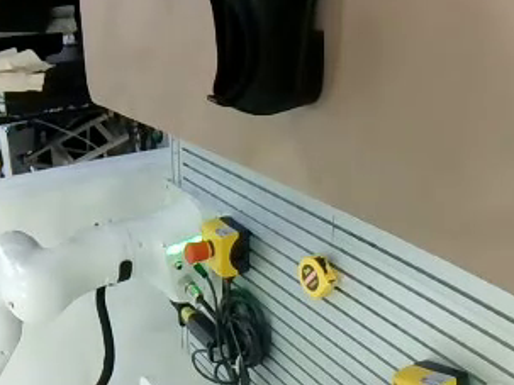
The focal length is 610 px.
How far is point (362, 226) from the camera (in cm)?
77.5
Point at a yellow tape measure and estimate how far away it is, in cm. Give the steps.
Location: (316, 272)
Edges: (307, 257), (327, 296)
Size in the image = sqrt((327 - 307)**2 + (296 - 257)**2) = 44 px
Actual size ~ 6.3 cm
Distance from the camera = focal length * actual size / size in the image = 610 * 6.3 / 44 = 87.3 cm
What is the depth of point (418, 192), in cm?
48.9
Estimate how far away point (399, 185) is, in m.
0.51
